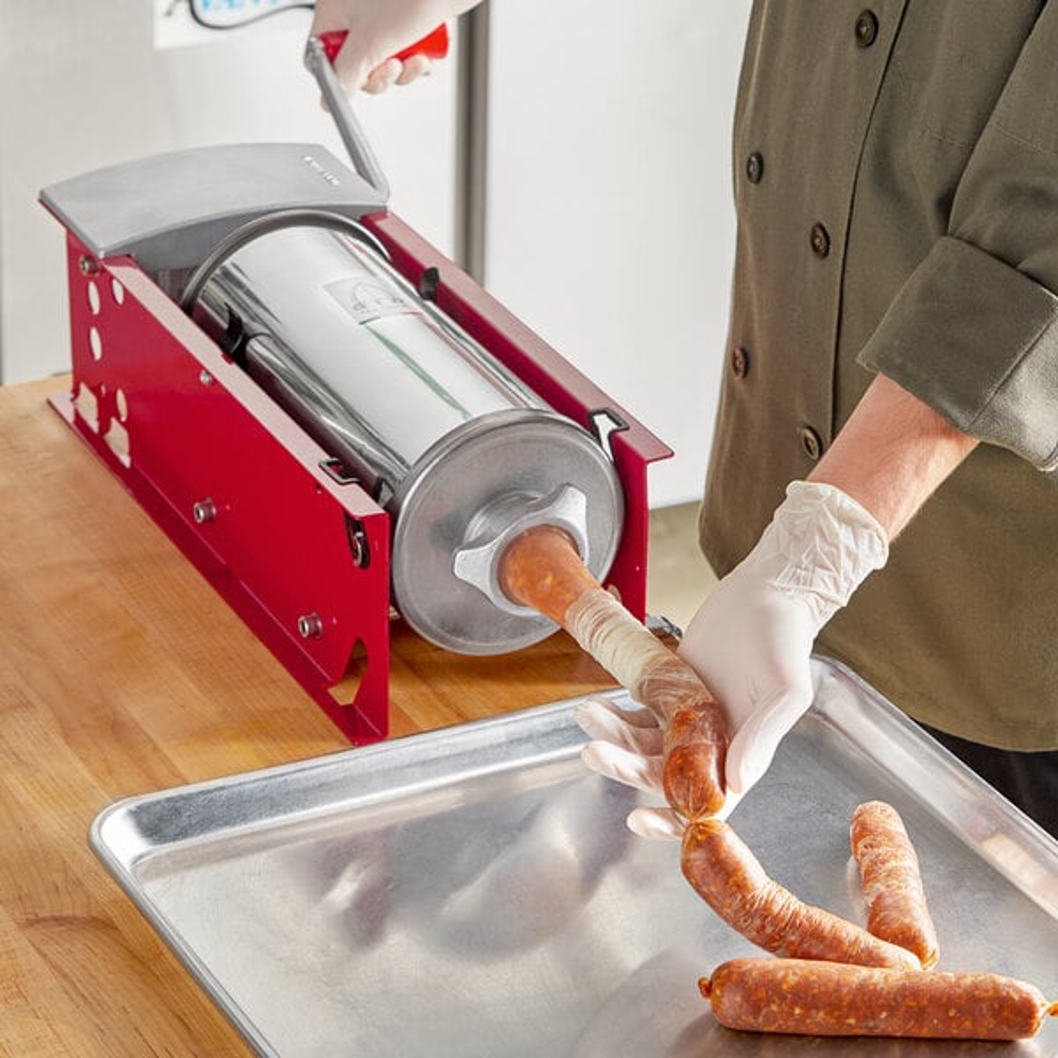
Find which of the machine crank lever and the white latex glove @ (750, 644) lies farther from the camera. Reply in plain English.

The machine crank lever is the farther one.

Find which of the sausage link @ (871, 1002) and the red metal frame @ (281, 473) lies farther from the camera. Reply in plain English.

The red metal frame is the farther one.

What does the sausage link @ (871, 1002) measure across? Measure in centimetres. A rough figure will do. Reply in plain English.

About 3 cm, judging by the image.

